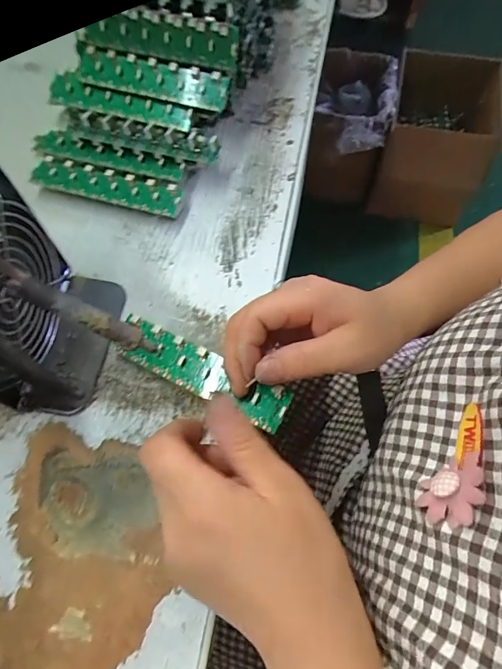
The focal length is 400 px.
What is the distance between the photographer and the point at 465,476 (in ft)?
0.621

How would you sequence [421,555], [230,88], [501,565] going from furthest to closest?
[230,88] > [421,555] > [501,565]

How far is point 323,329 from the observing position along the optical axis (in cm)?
24.2

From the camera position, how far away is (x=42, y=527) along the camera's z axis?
0.826 ft

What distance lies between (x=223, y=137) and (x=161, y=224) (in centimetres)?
11.5

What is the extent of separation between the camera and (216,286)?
32.6 cm

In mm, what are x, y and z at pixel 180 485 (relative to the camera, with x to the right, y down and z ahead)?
(-32, 68, 178)

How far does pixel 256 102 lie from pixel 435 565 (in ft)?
1.422

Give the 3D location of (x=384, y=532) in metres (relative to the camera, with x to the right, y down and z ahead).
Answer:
(0.074, 0.111, 0.222)

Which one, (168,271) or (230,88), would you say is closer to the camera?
(168,271)

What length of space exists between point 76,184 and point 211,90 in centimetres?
14.6

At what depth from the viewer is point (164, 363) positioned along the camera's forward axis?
11.03 inches

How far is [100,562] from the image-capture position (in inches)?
9.60

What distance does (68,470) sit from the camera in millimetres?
267

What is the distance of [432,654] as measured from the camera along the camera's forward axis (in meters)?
0.167

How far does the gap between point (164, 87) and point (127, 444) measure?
310 millimetres

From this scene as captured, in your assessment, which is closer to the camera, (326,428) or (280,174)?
(280,174)

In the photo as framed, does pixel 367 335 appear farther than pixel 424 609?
Yes

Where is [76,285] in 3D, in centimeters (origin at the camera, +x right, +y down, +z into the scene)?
(-14.3, -4.0, 32.6)

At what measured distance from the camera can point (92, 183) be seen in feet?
1.155

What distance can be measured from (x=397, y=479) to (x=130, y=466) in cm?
17.0

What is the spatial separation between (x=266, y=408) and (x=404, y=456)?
87 mm

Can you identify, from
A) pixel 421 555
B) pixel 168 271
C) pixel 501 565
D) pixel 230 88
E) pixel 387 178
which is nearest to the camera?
pixel 501 565
